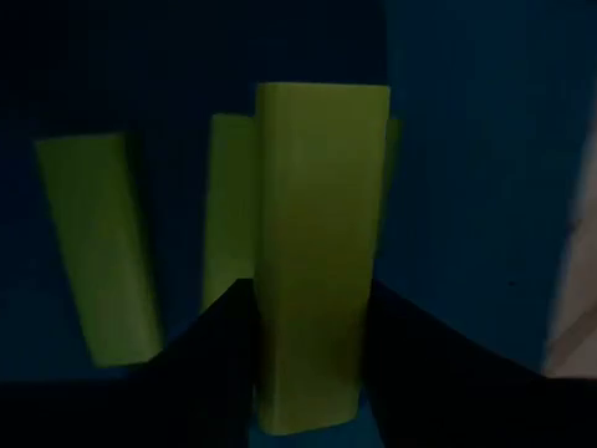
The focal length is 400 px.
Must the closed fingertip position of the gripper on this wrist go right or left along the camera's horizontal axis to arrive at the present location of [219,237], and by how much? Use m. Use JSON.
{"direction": "left", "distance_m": 0.025}

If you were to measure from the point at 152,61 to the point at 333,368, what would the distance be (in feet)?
0.318

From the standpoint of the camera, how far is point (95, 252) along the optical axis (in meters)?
0.111

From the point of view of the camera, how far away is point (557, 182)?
0.153 m

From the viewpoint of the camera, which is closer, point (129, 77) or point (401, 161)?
point (129, 77)

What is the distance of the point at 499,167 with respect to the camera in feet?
0.478

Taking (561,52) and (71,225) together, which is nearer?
(71,225)

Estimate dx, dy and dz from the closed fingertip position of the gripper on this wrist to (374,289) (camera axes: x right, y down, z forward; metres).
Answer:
(0.016, -0.005, -0.013)

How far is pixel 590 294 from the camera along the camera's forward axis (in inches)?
6.82

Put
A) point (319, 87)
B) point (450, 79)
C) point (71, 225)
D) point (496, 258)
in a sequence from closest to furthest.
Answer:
point (319, 87), point (71, 225), point (450, 79), point (496, 258)

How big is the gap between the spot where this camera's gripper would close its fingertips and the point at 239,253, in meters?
0.024

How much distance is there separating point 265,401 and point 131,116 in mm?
89

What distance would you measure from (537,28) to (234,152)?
0.104m

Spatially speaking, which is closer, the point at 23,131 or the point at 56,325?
the point at 23,131

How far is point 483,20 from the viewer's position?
12.8cm

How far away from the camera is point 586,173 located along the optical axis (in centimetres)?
15.3

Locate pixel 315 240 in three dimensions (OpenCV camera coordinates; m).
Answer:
(0.003, 0.003, 0.080)

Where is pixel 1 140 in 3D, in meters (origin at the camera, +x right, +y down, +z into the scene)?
(-0.088, -0.025, 0.113)

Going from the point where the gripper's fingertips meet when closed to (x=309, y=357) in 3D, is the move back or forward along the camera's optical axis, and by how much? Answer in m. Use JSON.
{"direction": "back", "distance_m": 0.024}

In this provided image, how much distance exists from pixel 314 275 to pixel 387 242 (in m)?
0.072

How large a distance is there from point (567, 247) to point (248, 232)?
12.8 centimetres

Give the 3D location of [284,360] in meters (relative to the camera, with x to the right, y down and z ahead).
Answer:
(-0.003, 0.028, 0.084)

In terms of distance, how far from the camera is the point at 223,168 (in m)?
0.111

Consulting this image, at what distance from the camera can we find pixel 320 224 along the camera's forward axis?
7.9 centimetres

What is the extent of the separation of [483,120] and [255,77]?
0.077m

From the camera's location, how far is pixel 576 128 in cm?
14.6

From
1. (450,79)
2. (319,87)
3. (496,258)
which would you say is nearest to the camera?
(319,87)
